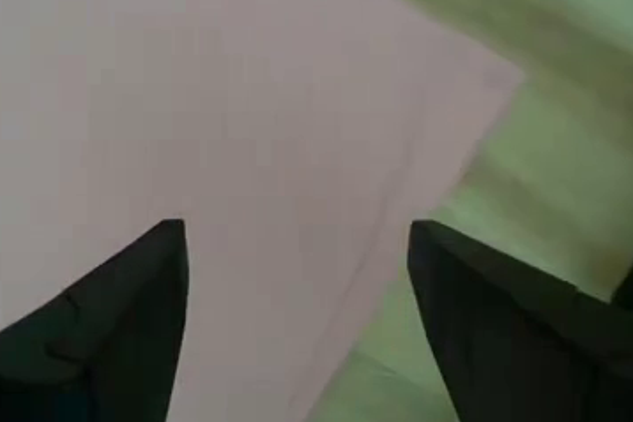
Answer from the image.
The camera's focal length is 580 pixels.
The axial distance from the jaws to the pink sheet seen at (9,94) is 82 mm.
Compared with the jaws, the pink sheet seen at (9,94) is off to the left.
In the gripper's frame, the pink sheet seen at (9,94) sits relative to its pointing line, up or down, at 7 mm up.
